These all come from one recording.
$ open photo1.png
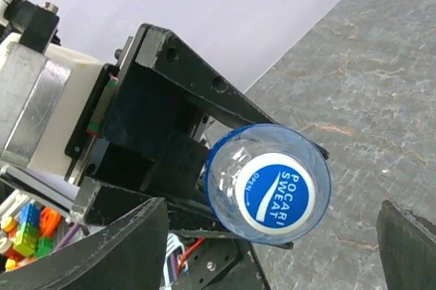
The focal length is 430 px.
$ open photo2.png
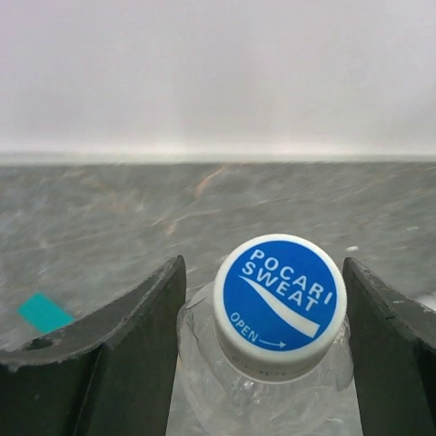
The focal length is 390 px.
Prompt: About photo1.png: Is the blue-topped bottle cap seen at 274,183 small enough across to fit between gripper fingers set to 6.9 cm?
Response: Yes.

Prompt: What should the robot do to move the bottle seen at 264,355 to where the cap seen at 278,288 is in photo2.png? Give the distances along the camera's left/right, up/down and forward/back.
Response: Right by 0.3 cm, up by 1.5 cm, forward by 0.9 cm.

